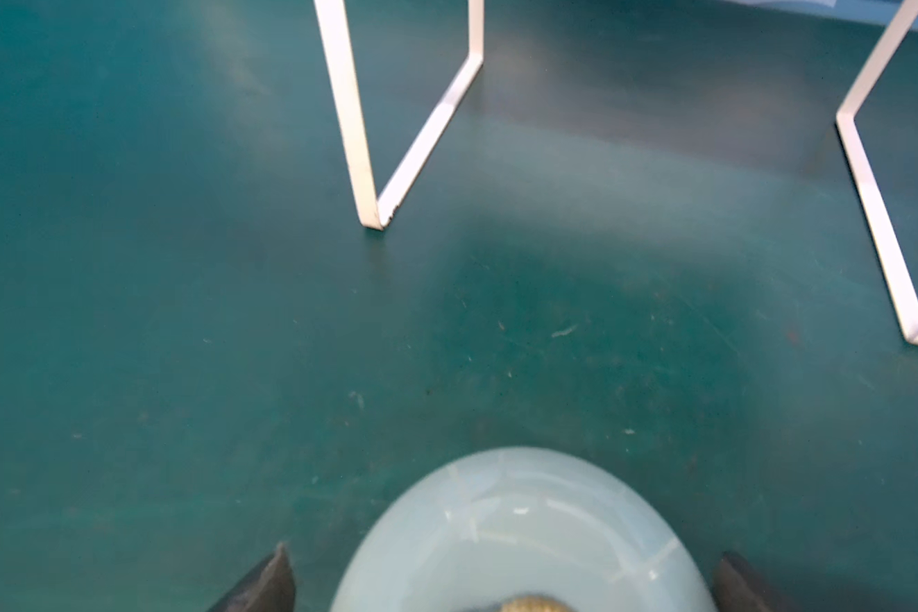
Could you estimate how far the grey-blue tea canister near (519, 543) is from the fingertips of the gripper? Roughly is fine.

0.02m

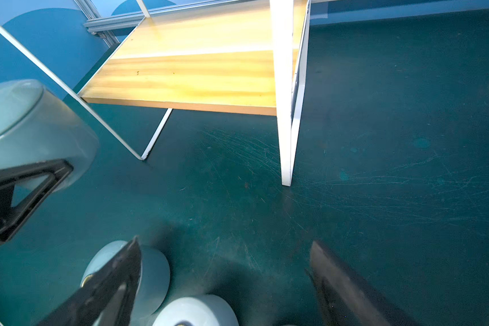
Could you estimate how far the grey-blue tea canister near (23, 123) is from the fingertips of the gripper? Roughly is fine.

0.19m

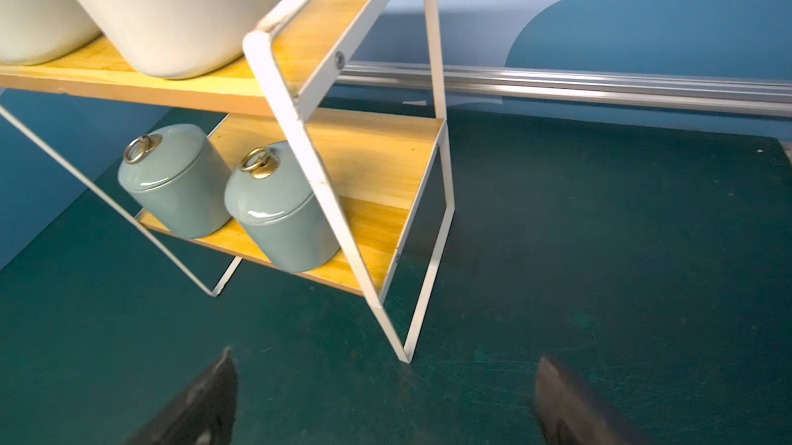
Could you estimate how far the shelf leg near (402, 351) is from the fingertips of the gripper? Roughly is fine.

0.28m

